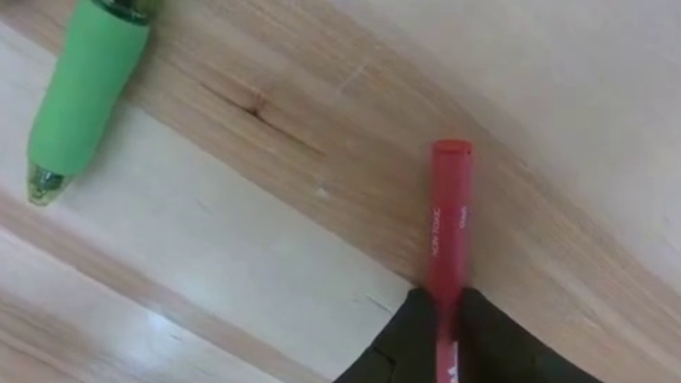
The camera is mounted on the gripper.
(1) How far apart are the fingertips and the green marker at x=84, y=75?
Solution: The gap is 8.6 centimeters.
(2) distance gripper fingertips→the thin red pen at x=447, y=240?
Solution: Close to 1.8 centimeters.
